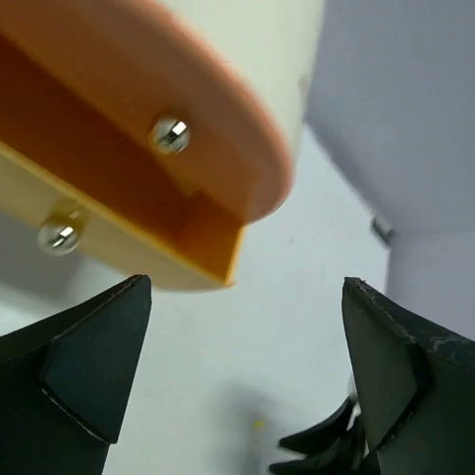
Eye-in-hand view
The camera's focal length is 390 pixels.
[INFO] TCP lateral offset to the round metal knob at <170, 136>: left: 4.0cm
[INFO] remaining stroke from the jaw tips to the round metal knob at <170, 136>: 8.6cm
